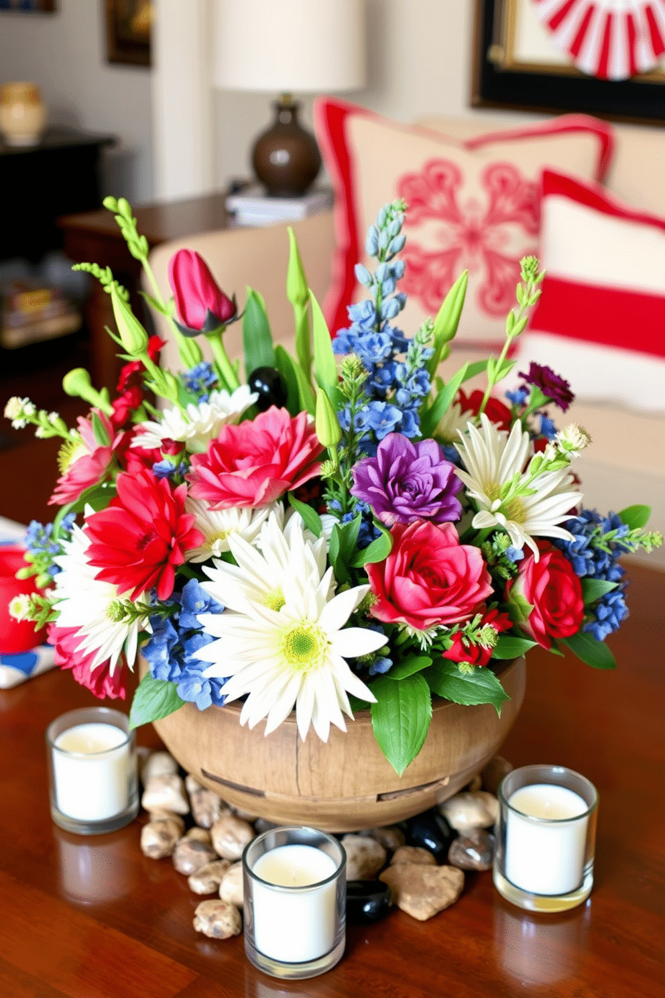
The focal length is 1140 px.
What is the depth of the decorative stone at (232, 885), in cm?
85.6
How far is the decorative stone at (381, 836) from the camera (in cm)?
93.0
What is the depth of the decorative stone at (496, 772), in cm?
100.7
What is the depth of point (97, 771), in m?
0.936
